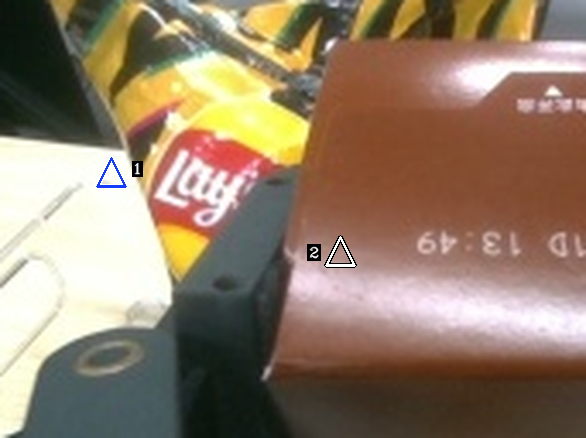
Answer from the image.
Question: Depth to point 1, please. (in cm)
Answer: 49.9 centimeters

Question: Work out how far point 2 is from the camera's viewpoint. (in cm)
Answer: 7.4 centimeters

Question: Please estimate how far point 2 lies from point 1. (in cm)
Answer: 44.1 centimeters

